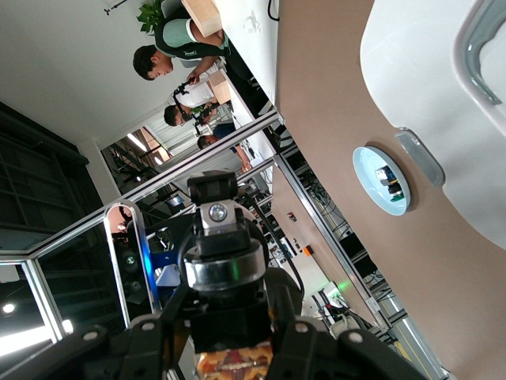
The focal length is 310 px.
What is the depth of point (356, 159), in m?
0.769
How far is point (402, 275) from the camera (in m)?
0.960
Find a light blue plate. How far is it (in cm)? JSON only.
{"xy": [369, 158], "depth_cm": 71.3}
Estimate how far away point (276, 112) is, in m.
1.271
